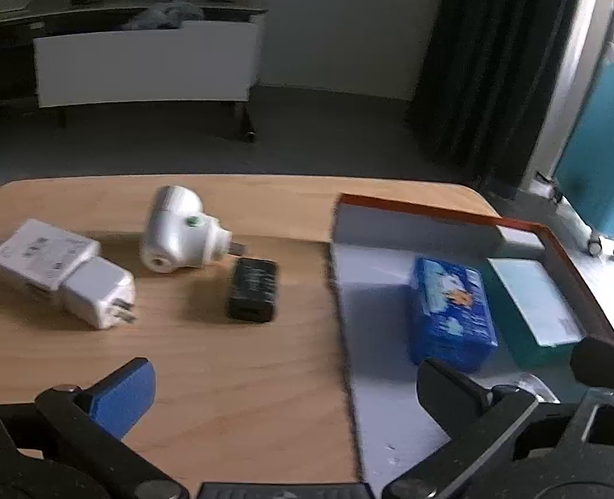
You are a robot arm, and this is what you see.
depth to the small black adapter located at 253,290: 30 cm
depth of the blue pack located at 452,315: 29 cm
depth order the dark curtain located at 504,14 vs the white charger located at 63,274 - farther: the dark curtain
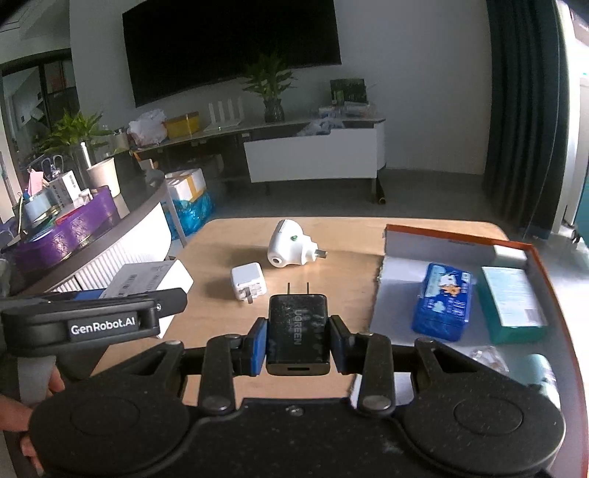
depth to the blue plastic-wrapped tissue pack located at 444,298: 24 cm
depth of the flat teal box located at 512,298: 22 cm
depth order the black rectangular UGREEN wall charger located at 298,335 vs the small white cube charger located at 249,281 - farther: the small white cube charger
